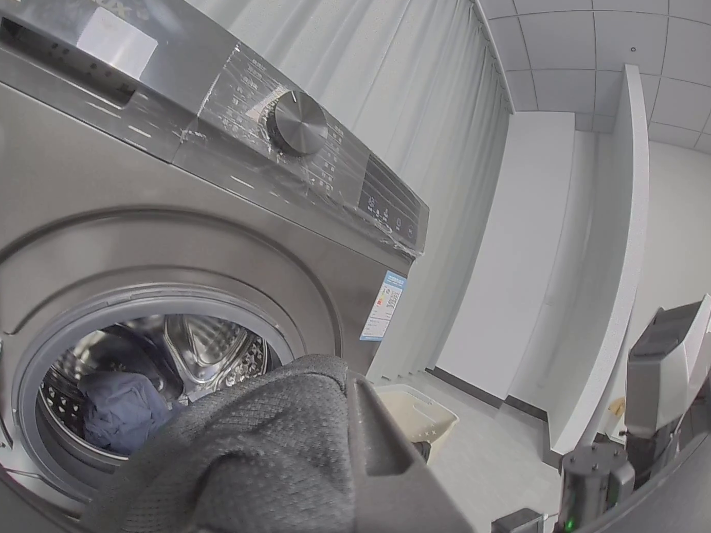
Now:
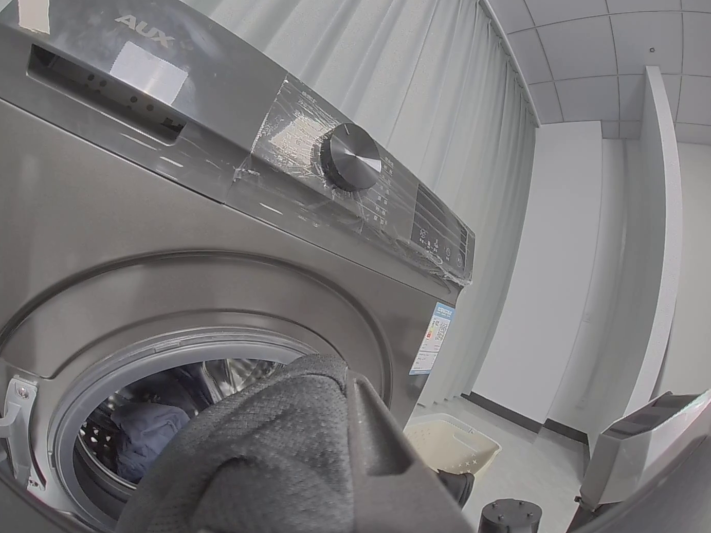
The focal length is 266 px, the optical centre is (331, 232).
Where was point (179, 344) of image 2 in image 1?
[130, 298]
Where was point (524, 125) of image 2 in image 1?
[498, 110]
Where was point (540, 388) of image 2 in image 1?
[501, 366]
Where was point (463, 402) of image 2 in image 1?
[427, 376]
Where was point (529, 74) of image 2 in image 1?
[506, 61]
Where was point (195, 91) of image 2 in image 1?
[149, 59]
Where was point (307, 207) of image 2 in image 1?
[253, 170]
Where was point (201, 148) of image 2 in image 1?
[152, 111]
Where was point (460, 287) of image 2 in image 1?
[412, 258]
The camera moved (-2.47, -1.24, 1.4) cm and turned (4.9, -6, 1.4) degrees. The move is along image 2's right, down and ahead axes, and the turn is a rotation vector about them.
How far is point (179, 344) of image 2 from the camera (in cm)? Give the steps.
In image 1: (130, 298)
Lens distortion: too large to triangulate
Estimated depth ≈ 17.4 cm
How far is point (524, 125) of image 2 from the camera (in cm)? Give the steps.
In image 1: (498, 110)
Lens distortion: too large to triangulate
Estimated depth ≈ 210.3 cm
